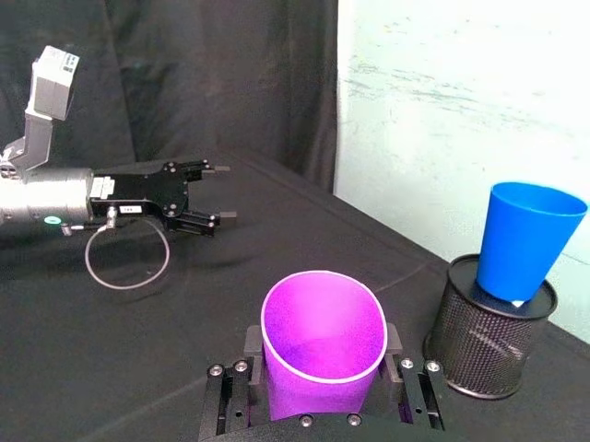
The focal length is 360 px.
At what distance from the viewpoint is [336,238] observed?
0.543 m

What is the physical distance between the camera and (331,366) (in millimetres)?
181

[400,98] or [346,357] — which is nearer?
[346,357]

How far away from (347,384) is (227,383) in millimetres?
45

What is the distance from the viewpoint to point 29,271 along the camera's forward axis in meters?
0.450

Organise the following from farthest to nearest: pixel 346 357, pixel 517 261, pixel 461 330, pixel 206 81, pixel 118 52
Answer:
1. pixel 206 81
2. pixel 118 52
3. pixel 461 330
4. pixel 517 261
5. pixel 346 357

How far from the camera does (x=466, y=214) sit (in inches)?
29.65

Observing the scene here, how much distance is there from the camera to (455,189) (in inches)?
30.03

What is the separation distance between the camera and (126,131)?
763mm

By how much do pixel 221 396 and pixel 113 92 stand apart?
75.0 centimetres

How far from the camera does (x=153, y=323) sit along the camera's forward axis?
381 millimetres

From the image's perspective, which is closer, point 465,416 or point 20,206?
point 465,416

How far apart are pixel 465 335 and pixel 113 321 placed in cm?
34.3

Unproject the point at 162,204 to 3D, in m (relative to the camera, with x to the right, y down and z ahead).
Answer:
(-0.138, -0.018, 0.381)

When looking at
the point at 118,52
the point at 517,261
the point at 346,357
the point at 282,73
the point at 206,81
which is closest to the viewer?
the point at 346,357

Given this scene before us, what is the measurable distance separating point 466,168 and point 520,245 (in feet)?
1.709

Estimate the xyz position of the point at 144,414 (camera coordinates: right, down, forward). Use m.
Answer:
(-0.123, 0.158, 0.294)

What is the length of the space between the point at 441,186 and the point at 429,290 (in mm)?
415

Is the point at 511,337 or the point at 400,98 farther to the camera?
the point at 400,98

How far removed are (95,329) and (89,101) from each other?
0.516m

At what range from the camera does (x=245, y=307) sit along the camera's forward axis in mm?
409

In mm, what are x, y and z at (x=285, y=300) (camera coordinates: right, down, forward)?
(-4, 36, 165)

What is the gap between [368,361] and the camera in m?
0.161
